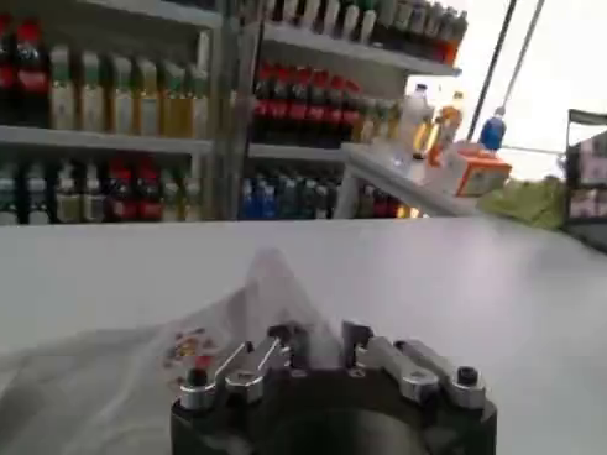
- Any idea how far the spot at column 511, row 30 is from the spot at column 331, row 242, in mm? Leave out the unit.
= 2521
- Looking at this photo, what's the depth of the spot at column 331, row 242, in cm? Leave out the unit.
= 56.6
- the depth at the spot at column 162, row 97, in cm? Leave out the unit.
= 117.2
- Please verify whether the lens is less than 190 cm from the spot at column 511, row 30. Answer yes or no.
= no
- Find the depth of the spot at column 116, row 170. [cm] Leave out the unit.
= 121.7
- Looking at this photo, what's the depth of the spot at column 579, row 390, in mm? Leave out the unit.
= 379
